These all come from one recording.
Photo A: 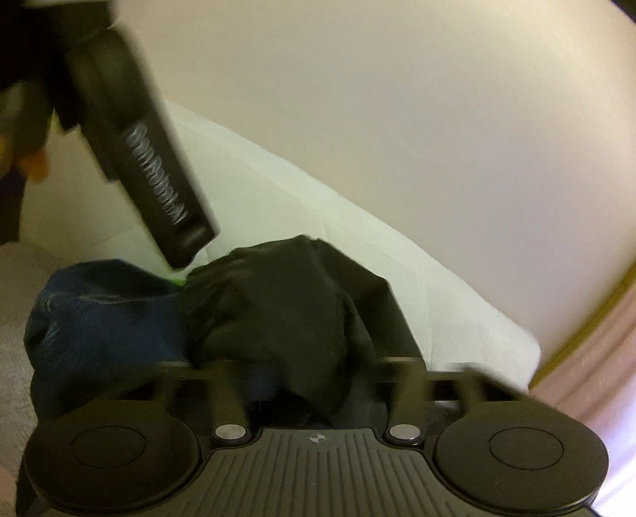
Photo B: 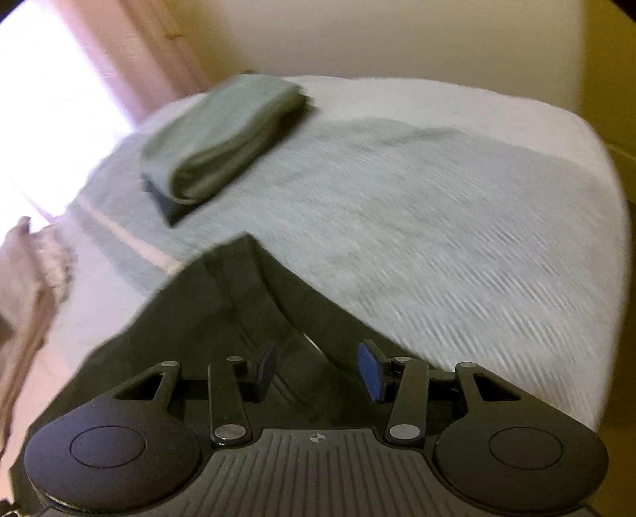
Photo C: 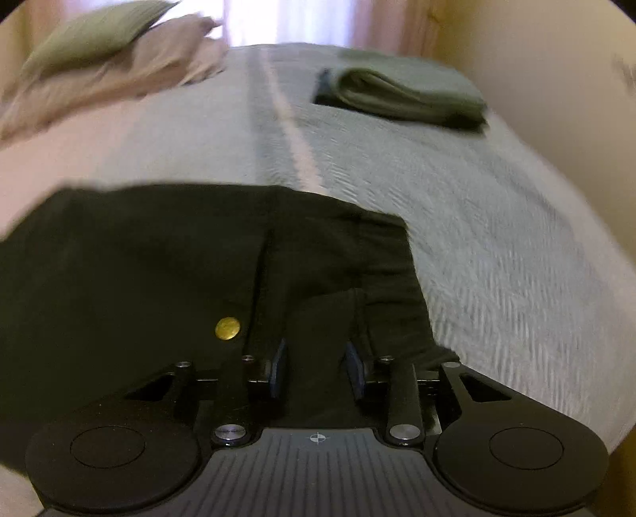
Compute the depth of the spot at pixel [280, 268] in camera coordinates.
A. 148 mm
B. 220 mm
A
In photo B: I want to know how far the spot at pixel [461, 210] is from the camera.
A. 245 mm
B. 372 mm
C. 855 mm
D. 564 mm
A
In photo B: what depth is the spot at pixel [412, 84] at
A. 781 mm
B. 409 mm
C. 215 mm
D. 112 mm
B
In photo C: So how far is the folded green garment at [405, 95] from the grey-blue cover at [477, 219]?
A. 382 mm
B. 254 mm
B
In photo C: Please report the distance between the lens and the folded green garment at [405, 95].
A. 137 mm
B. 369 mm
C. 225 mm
B
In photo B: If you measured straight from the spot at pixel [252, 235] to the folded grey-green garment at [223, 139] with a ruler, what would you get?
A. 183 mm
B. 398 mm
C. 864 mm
A
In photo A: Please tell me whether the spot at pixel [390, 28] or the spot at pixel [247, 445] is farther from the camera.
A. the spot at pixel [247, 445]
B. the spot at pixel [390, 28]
B
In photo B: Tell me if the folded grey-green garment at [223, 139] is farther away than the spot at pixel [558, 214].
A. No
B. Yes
B
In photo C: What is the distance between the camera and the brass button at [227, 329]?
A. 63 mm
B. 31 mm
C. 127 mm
C
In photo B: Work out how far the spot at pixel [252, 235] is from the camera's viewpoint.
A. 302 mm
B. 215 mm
A
